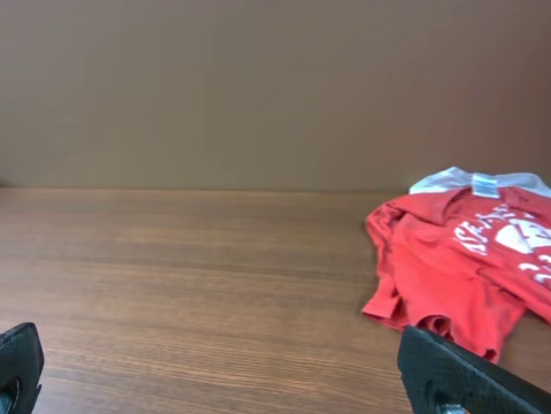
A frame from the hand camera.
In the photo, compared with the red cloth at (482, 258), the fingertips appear lower.
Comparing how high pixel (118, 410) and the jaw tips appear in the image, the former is lower.
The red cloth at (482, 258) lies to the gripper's right.
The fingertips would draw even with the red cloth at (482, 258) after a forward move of 265 millimetres.
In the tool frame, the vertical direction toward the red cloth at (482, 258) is down.
